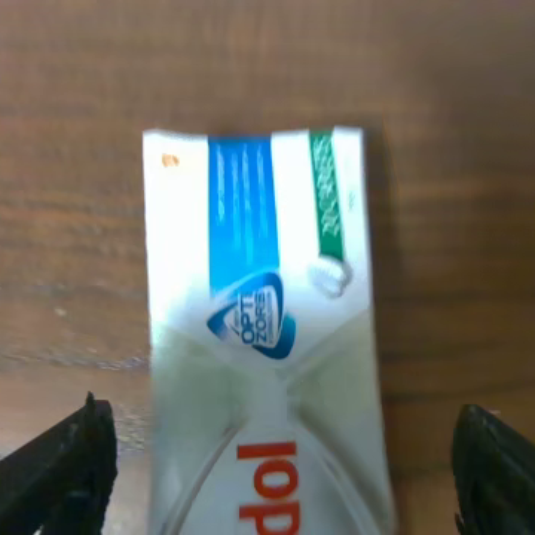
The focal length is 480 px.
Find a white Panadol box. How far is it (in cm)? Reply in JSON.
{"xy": [272, 452], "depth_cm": 9.5}
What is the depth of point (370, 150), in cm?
13.7
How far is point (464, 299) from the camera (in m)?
0.13
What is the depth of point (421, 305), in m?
0.13
